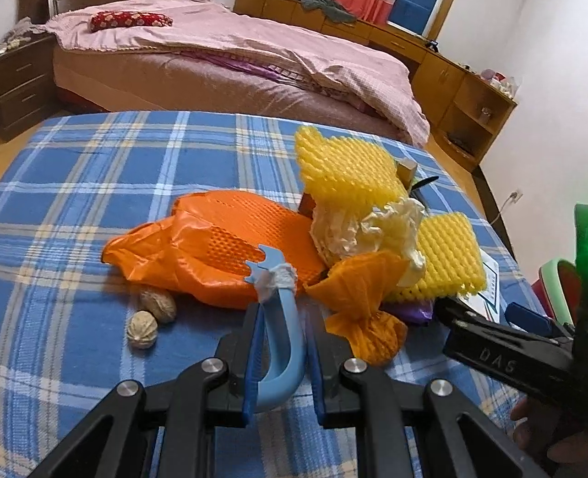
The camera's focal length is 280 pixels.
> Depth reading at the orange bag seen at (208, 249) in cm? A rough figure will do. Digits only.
14
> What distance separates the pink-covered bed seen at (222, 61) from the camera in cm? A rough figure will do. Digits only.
78
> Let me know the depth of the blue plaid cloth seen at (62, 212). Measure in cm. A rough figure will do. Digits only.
15
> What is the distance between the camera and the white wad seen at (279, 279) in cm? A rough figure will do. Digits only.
12
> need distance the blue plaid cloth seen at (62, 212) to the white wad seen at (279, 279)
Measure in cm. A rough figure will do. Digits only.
17
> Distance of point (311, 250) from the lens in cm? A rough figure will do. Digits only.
17
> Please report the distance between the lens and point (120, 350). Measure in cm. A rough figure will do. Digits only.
11
